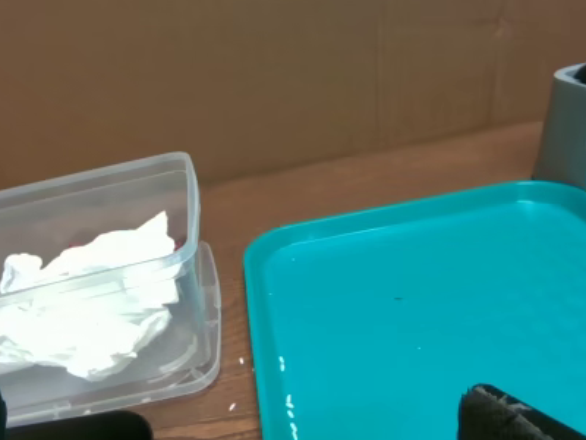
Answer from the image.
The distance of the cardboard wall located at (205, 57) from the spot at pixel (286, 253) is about 25.8cm.
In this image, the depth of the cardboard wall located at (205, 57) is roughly 54.5cm.
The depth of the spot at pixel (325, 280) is 39.7cm.
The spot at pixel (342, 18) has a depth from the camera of 54.9cm.
